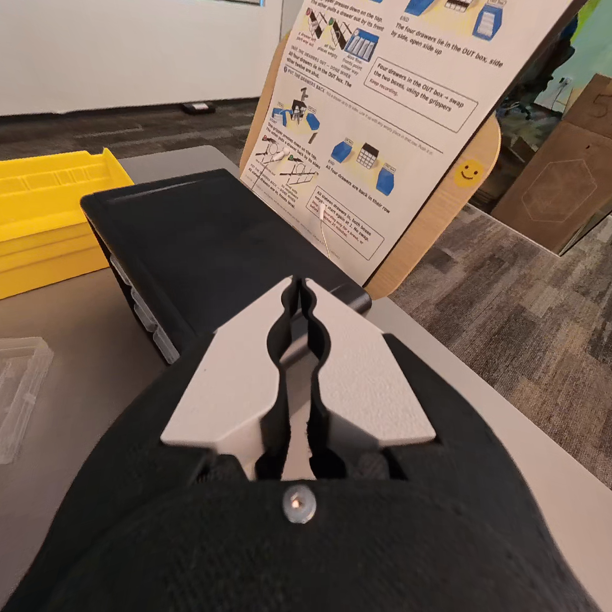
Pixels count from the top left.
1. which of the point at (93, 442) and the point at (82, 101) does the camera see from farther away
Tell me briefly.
Looks like the point at (82, 101).
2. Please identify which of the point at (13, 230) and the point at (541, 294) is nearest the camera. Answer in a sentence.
That would be the point at (13, 230).
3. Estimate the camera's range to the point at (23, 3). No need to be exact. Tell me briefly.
Close to 1.7 metres.
